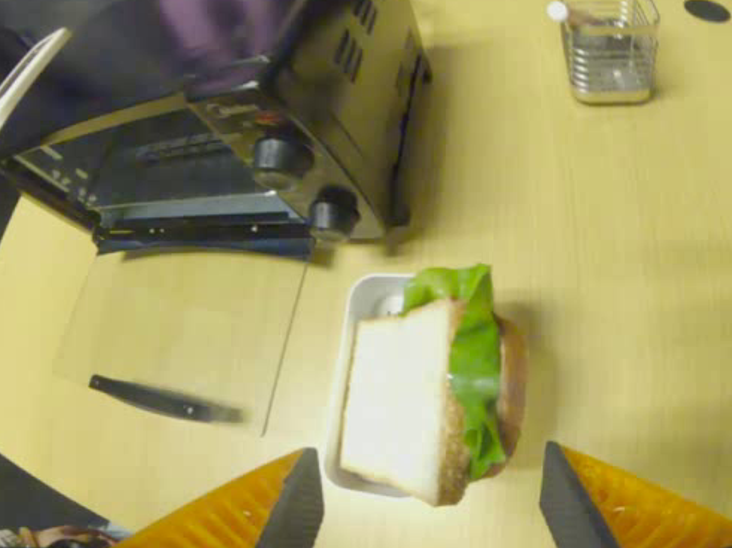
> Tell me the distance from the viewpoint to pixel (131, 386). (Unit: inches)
14.9 in
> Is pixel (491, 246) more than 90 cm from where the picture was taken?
No
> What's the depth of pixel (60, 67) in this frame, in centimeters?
35.5 cm
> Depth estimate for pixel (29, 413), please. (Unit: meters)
0.486 m
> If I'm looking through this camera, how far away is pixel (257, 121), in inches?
9.8 in
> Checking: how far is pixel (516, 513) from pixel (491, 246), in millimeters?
214 mm
